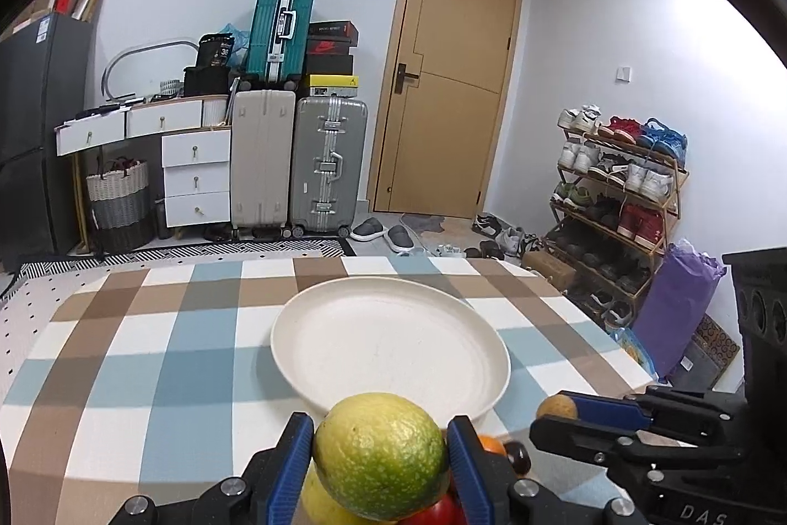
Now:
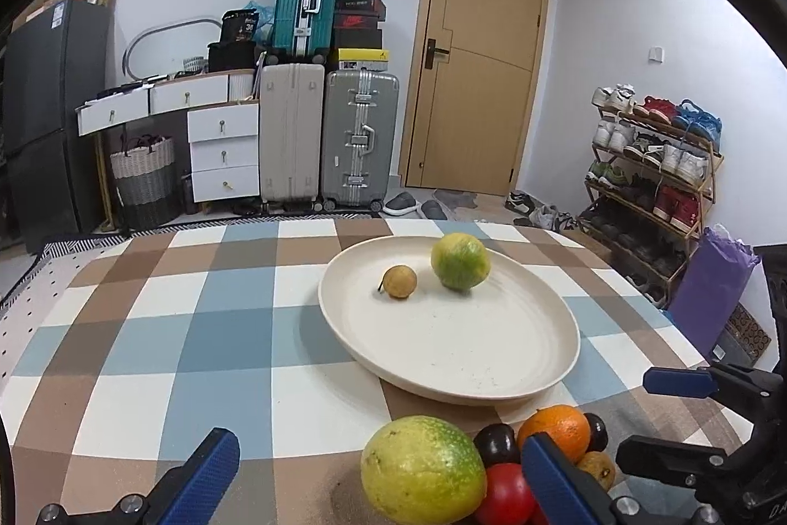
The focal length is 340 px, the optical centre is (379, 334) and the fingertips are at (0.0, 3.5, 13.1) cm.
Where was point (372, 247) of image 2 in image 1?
[323, 290]
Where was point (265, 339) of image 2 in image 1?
[227, 377]
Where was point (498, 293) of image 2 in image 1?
[438, 329]
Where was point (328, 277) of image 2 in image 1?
[280, 321]
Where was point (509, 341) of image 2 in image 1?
[444, 374]
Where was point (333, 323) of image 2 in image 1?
[281, 365]
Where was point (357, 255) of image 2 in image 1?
[309, 298]
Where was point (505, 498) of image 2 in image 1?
[430, 510]
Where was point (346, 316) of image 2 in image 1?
[295, 357]
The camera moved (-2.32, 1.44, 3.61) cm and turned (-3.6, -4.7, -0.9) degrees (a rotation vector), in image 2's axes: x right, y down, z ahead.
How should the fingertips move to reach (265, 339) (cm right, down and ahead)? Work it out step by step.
Match in image 1: (227, 377)
Lens distortion: too large to triangulate
Estimated depth ~ 25.1 cm
Right of the camera ~ -8.8 cm
Down from the camera ~ 0.4 cm
From the fingertips = (right, down, depth) - fingertips = (-8.8, 0.4, 25.1) - (0.0, 3.5, 13.1) = (-8.8, -3.1, 12.0) cm
Between the fingers? no
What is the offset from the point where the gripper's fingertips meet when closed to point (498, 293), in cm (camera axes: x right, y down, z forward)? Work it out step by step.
Match in image 1: (438, 329)
Lens distortion: too large to triangulate
Estimated depth ~ 32.4 cm
Right of the camera ~ 11.9 cm
Down from the camera ~ -4.0 cm
From the fingertips = (right, down, depth) - fingertips = (11.9, -4.0, 32.4) - (0.0, 3.5, 13.1) = (11.9, -7.5, 19.3) cm
Between the fingers? no
